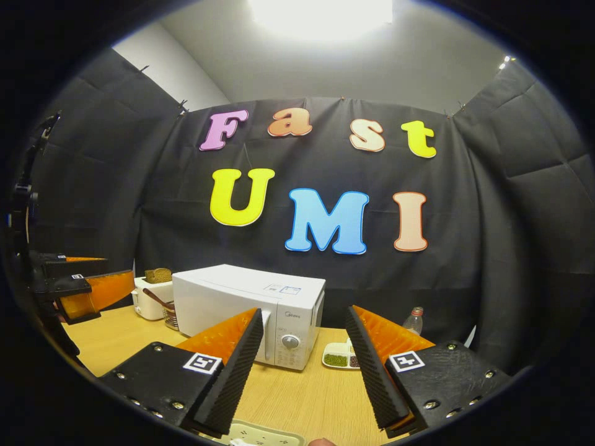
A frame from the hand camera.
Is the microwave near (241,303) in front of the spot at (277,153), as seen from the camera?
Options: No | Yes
Yes
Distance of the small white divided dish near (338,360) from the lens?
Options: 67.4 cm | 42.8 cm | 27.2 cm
42.8 cm
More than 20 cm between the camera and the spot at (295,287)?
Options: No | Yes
Yes
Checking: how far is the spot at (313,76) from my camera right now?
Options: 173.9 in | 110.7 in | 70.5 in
70.5 in
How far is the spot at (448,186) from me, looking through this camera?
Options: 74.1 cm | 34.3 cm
74.1 cm
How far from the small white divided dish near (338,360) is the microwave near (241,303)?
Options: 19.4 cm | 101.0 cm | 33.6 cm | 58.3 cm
33.6 cm
